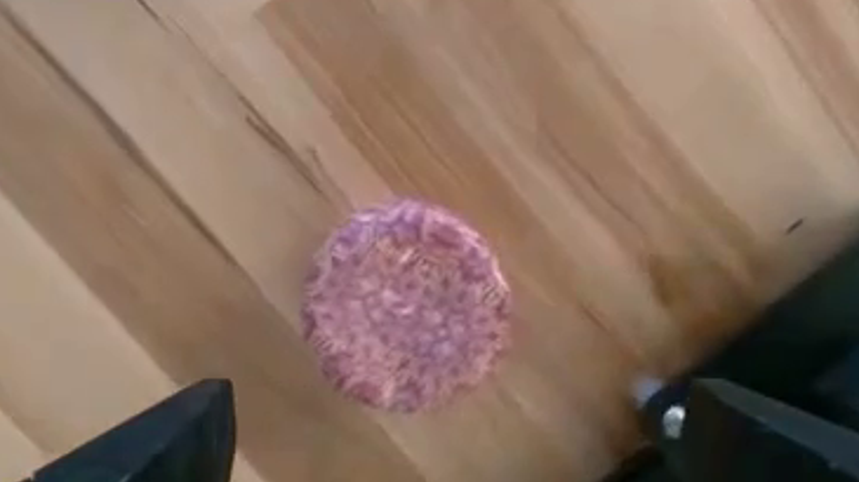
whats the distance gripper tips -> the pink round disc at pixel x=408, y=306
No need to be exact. 12 cm
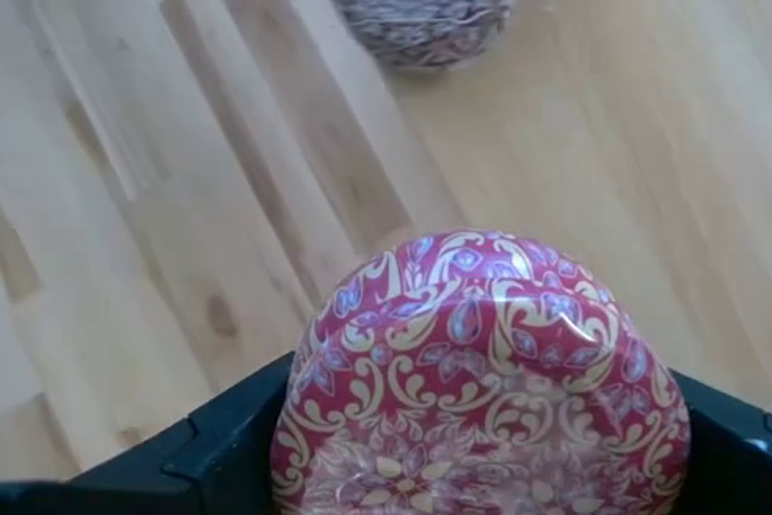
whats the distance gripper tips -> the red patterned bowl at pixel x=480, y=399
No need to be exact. 4 cm
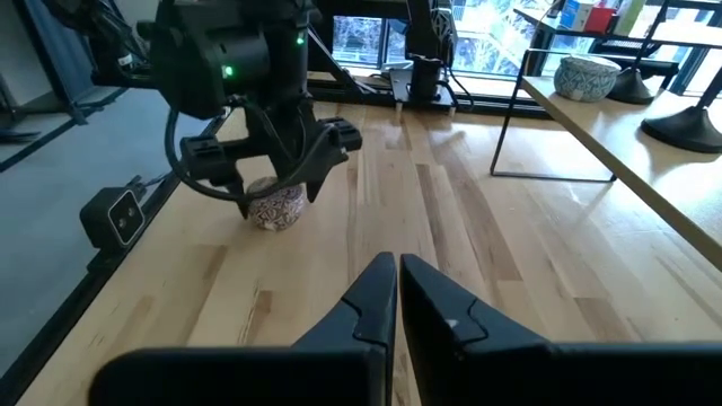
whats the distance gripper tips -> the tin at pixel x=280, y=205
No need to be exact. 31 cm
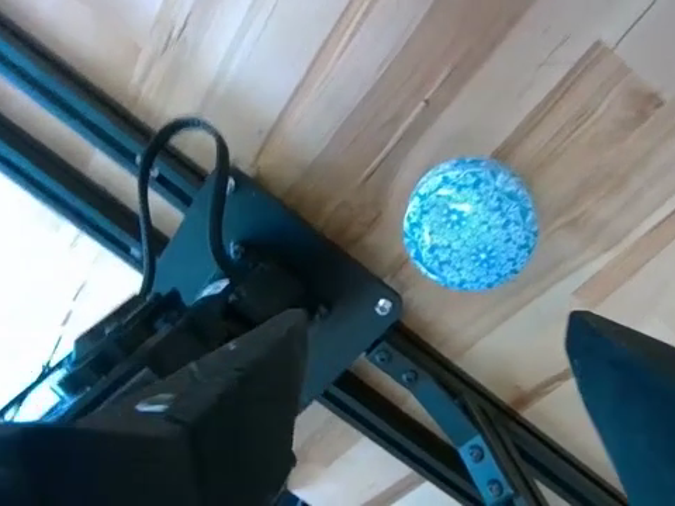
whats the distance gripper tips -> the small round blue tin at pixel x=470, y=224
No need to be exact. 11 cm
